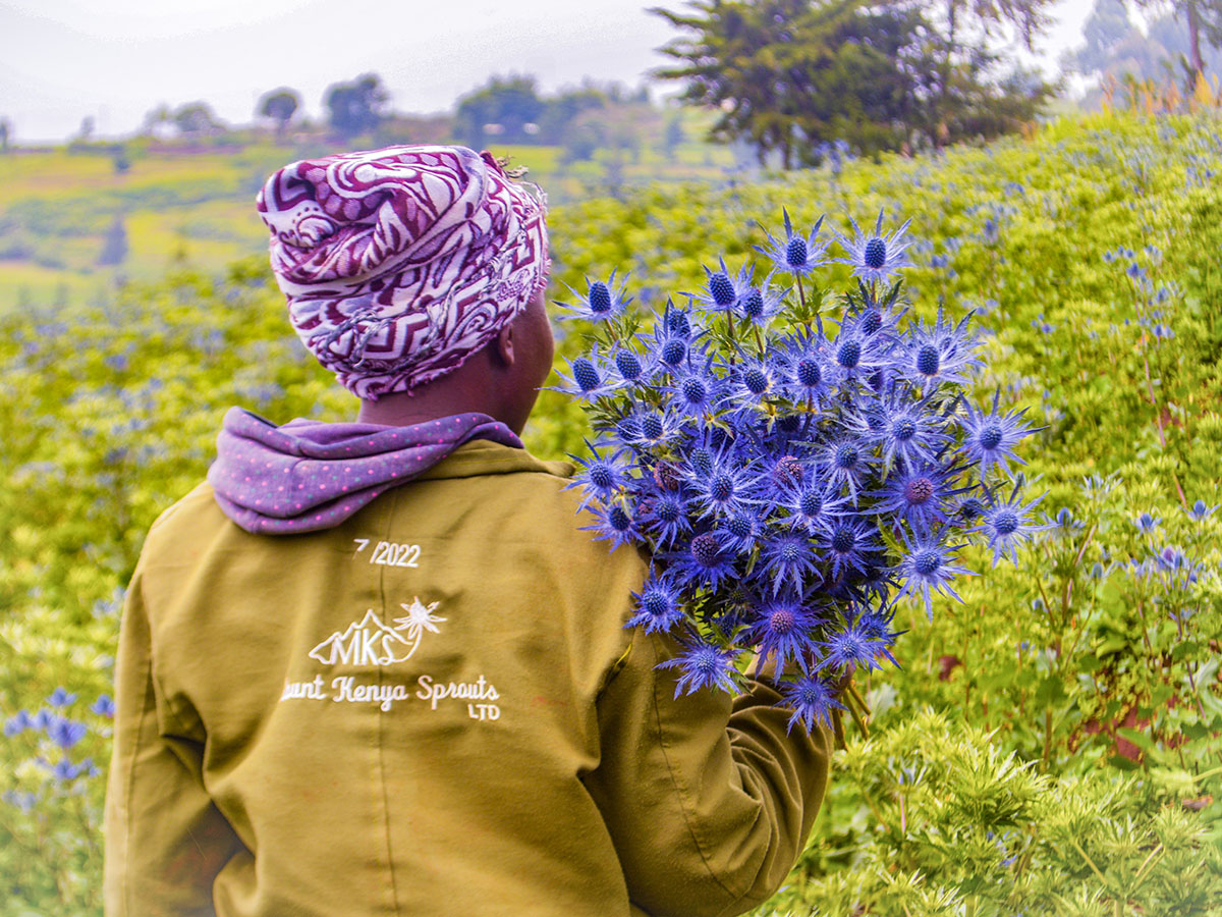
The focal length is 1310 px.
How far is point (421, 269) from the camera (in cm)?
110.3
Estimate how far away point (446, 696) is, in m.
1.06
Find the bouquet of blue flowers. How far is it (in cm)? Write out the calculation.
Location: (793, 461)
Edges: (705, 270), (878, 666)
Size in pixels = √((878 - 705)² + (666 - 270)²) = 432 px
Actual size ≈ 34.3 cm
Depth = focal length · actual size / size in pixels = 1310 · 34.3 / 432 = 104.0 cm
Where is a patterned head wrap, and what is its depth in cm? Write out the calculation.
Location: (402, 259)
Edges: (273, 267), (546, 250)
Size in pixels = √((546 - 273)² + (267 - 250)²) = 274 px
Actual size ≈ 23.1 cm
Depth = focal length · actual size / size in pixels = 1310 · 23.1 / 274 = 110.4 cm
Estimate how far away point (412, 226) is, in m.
1.07
